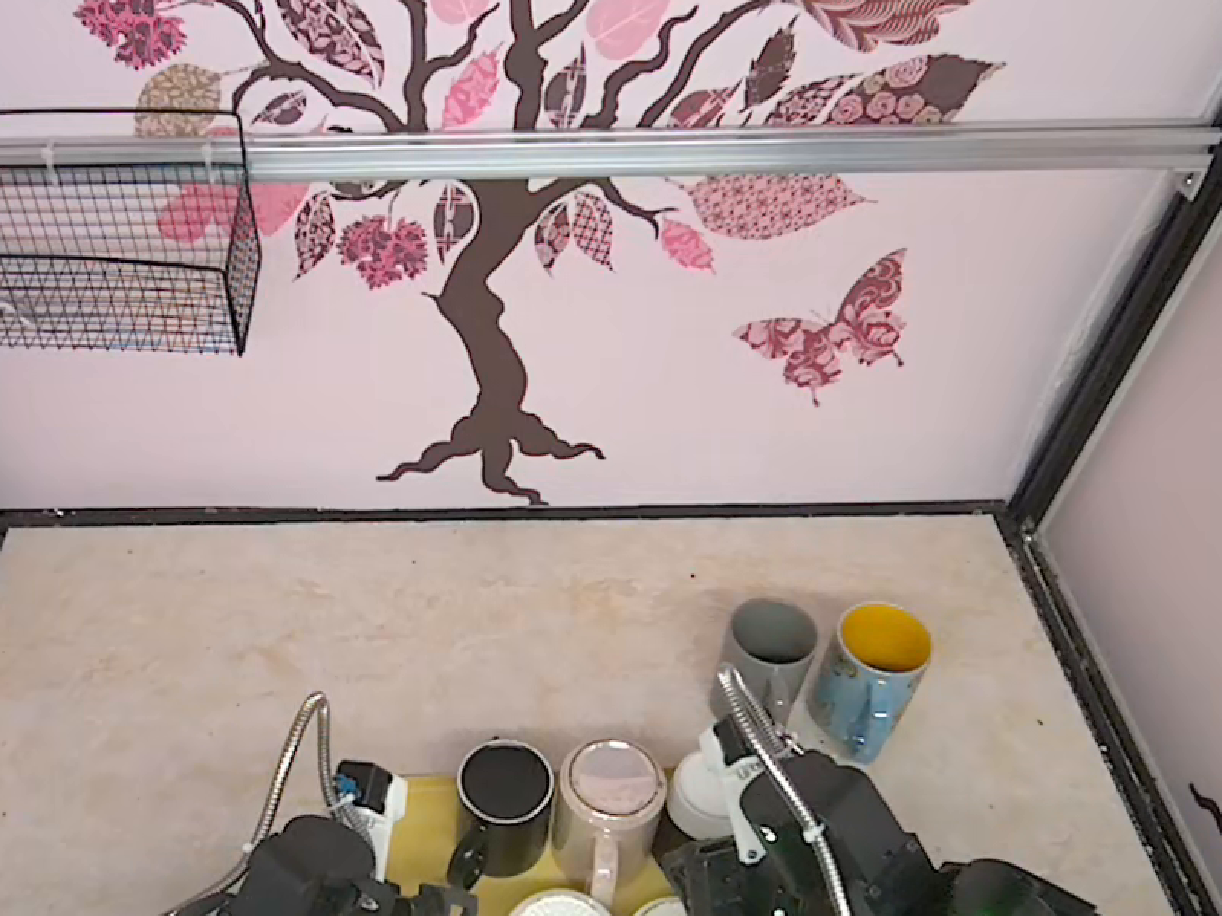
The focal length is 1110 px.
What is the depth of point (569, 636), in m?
1.133
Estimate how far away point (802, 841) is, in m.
0.562
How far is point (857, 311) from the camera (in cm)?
111.4
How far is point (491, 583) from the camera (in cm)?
117.9
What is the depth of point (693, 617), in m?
1.147
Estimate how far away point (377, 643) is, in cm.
112.8
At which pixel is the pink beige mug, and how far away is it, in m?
(606, 818), 0.874 m
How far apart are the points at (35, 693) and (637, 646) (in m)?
0.599
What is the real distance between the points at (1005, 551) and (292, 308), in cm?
80.2
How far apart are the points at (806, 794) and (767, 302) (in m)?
0.688
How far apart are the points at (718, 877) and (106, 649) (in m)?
0.689
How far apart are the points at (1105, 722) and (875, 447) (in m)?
0.366
